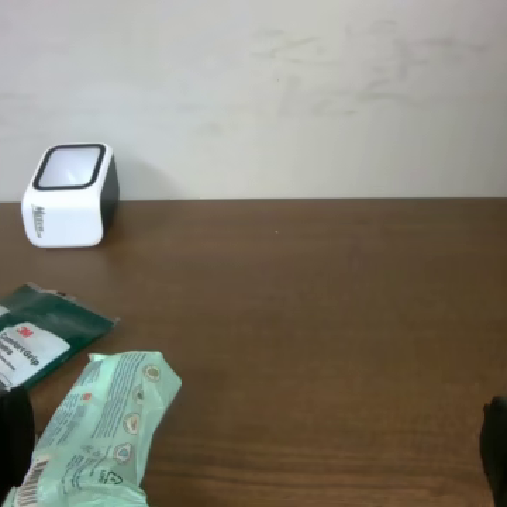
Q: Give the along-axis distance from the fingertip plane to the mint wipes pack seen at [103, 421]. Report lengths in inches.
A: 5.0 inches
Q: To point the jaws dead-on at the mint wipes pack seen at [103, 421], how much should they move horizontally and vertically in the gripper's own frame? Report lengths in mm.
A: 83 millimetres to the left; 127 millimetres down
